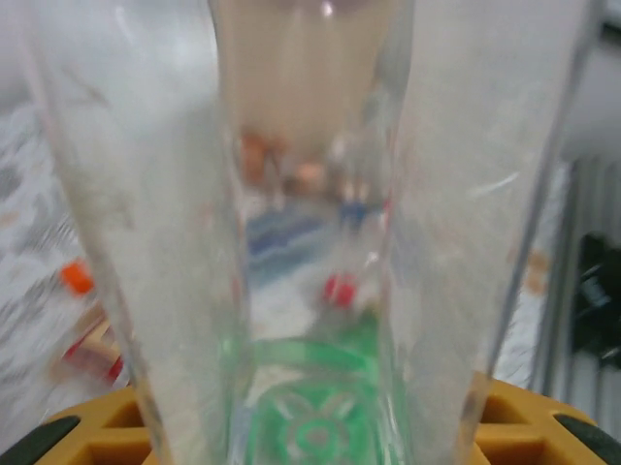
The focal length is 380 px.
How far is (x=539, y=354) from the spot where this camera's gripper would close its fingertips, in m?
0.41

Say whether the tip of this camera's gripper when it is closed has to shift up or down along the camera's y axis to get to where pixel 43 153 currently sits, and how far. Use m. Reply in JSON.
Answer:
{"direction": "up", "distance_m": 0.132}

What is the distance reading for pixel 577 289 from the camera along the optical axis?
472 millimetres

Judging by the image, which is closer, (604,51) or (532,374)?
(532,374)

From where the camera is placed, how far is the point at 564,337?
0.42 metres

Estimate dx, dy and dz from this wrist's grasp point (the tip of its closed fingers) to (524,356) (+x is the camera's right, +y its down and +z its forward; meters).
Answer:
(0.230, 0.097, 0.309)

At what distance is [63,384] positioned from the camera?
0.31m

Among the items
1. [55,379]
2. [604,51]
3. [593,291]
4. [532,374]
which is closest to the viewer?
[55,379]

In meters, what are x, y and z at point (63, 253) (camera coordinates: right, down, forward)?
(-0.247, 0.021, 0.386)

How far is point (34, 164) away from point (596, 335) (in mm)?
683

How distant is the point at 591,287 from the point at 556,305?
2.11 inches

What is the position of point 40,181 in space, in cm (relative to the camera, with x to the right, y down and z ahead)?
(-30.7, -5.9, 43.6)

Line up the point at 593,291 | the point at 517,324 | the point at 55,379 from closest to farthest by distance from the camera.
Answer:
the point at 55,379
the point at 517,324
the point at 593,291

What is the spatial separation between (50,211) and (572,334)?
1.961ft

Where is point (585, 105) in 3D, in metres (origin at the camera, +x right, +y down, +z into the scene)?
(0.503, -0.230, 0.681)

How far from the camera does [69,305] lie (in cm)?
35.4

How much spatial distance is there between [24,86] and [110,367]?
0.48 meters

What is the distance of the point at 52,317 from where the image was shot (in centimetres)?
34.5

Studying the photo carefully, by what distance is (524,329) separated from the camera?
42.3cm

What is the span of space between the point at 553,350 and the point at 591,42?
1.710ft

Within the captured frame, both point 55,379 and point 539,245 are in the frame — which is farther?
point 539,245

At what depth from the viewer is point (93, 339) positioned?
0.928ft

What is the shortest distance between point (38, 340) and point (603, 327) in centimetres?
58.1

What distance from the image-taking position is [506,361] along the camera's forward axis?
1.298 feet

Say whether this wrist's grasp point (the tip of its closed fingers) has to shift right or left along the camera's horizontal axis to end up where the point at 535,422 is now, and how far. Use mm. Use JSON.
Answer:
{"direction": "right", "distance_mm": 34}

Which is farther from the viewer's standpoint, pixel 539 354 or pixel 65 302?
pixel 539 354

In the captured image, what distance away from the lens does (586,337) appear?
1.406 feet
